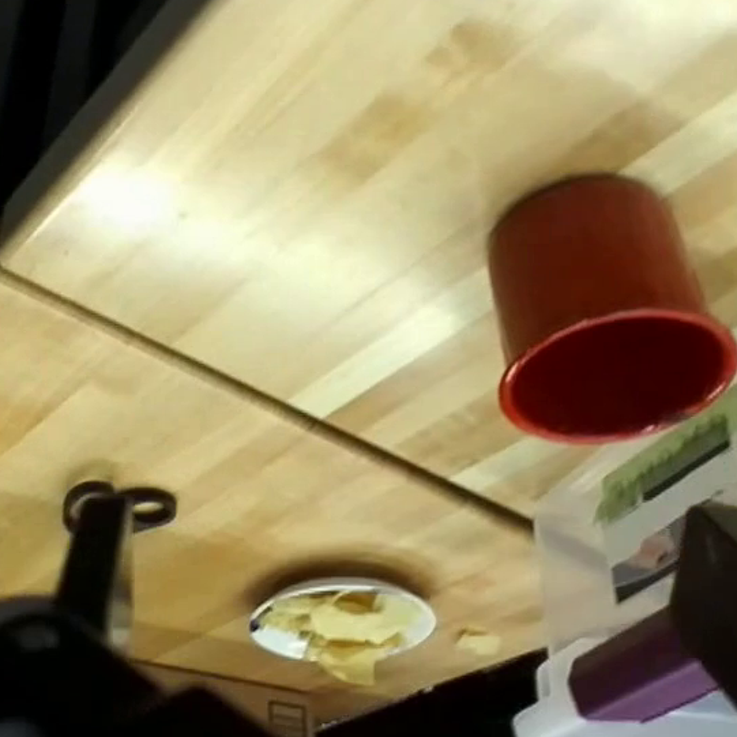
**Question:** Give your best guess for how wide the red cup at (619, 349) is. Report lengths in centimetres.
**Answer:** 7.5 centimeters

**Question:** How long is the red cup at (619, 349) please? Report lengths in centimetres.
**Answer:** 11.5 centimeters

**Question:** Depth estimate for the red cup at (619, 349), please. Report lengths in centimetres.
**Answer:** 44.3 centimeters

